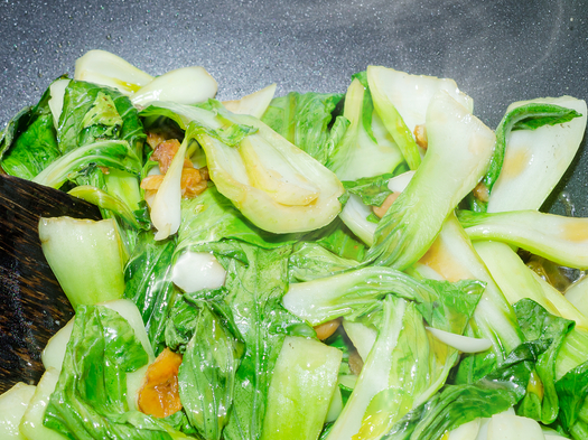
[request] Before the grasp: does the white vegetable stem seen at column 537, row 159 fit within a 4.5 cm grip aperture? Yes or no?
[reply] yes
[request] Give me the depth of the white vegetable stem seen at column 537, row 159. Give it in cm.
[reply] 31 cm or so.
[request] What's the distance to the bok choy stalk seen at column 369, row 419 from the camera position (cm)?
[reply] Roughly 25 cm from the viewpoint.
